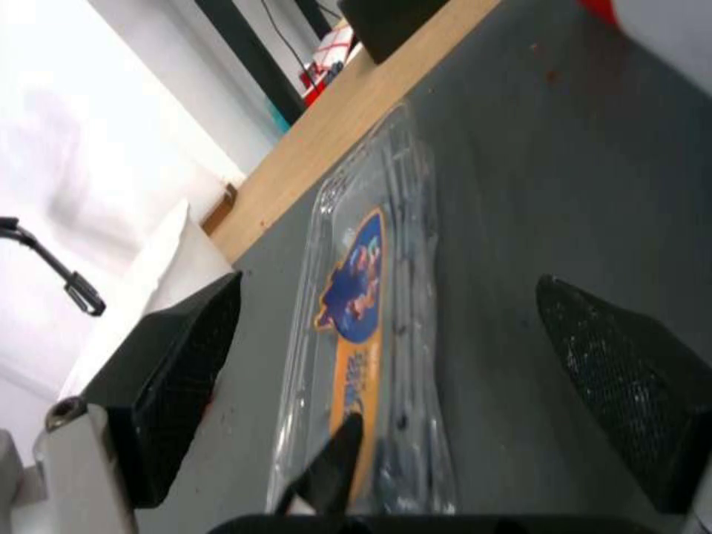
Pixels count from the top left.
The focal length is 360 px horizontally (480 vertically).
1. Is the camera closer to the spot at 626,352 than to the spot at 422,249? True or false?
true
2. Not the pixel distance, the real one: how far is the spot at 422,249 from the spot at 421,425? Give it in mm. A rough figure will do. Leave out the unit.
91
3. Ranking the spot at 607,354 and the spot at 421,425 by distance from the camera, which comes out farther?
spot at 421,425
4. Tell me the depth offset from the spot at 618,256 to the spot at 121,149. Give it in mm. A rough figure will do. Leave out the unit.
503
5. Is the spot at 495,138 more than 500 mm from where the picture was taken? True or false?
false
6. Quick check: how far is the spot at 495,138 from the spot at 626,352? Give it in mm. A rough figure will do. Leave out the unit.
187
